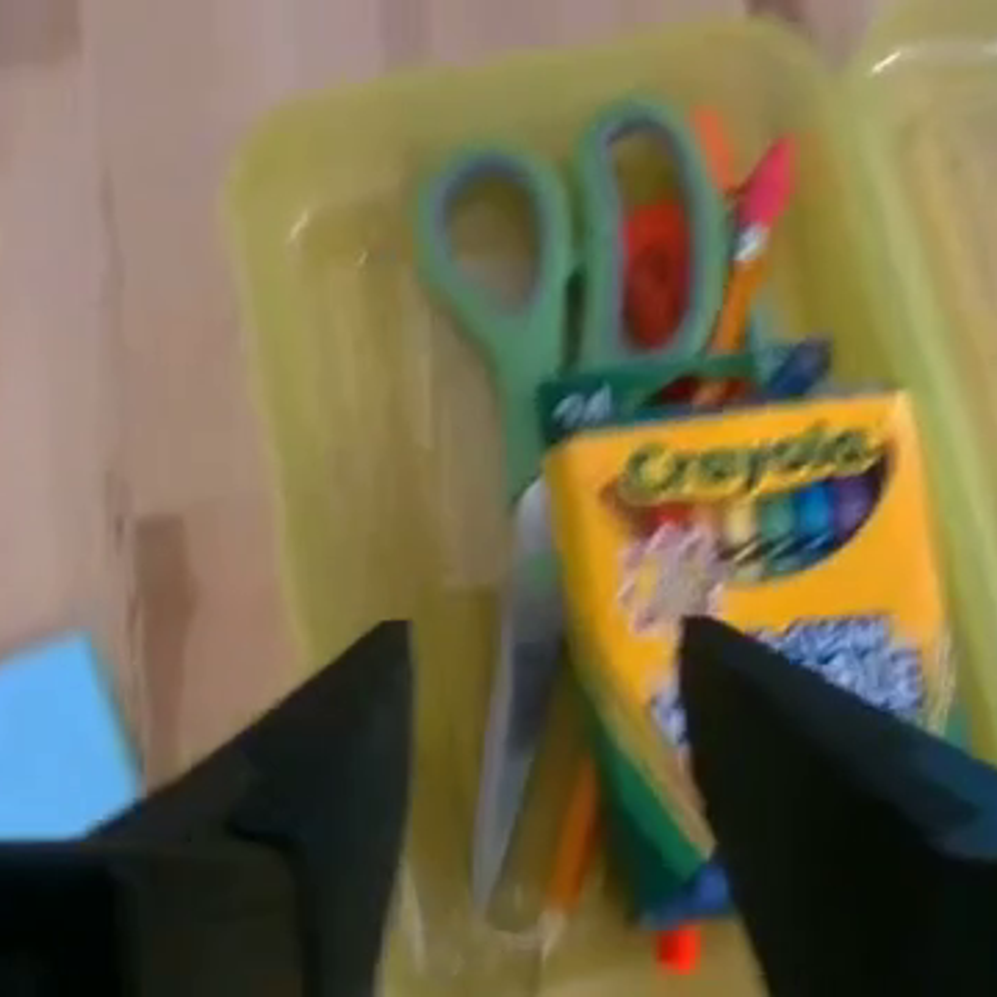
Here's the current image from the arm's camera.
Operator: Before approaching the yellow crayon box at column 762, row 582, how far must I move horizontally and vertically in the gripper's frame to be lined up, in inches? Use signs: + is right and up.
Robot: (1.9, -0.9)
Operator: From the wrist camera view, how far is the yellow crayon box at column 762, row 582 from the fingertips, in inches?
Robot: 3.4
